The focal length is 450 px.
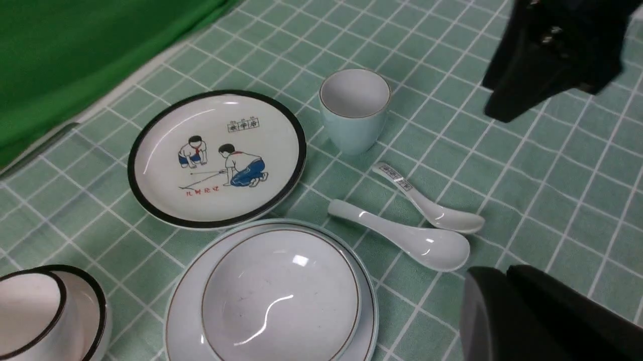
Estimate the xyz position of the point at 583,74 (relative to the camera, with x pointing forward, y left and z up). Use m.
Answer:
(0.273, -0.156, 0.067)

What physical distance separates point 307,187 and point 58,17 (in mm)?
331

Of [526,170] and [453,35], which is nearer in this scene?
[526,170]

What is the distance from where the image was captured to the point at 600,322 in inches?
3.32

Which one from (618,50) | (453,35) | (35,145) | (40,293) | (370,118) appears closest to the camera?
(618,50)

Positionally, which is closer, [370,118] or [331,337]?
[331,337]

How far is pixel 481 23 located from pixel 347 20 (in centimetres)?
18.7

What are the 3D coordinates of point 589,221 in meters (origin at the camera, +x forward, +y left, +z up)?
(0.455, -0.265, -0.035)

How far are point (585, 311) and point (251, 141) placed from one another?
18.07 inches

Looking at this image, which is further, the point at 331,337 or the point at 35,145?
the point at 35,145

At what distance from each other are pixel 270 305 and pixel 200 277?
0.225 ft

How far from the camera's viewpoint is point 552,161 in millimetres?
500

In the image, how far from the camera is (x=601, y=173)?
1.599 ft

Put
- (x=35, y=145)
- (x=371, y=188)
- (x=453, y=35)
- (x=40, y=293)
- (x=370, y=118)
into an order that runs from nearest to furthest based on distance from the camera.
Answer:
(x=40, y=293) < (x=370, y=118) < (x=371, y=188) < (x=35, y=145) < (x=453, y=35)

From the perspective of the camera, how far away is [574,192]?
0.475 meters

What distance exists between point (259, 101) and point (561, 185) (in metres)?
0.345

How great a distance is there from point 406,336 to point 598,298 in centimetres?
17.8

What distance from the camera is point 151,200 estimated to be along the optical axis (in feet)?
1.516

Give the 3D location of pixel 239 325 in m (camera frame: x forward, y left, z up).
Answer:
(0.391, 0.071, -0.120)

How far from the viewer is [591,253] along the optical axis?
435 mm

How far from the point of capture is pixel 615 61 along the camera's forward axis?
26.4 cm

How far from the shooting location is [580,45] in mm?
264

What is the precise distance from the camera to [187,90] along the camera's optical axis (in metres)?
0.581
